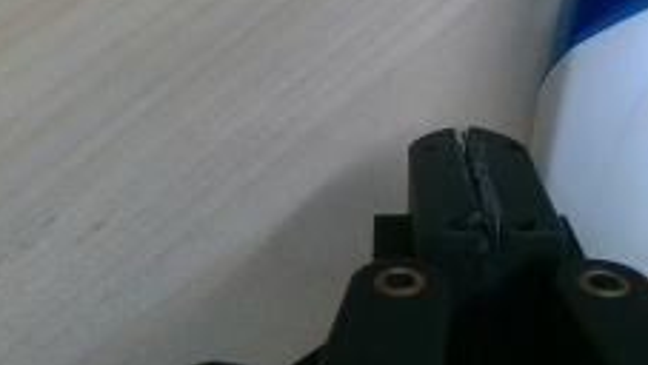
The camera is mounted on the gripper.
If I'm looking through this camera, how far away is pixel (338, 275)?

about 11.5 cm

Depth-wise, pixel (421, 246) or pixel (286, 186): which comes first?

pixel (421, 246)

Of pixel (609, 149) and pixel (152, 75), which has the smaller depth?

pixel (609, 149)

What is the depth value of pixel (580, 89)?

about 10.8 cm

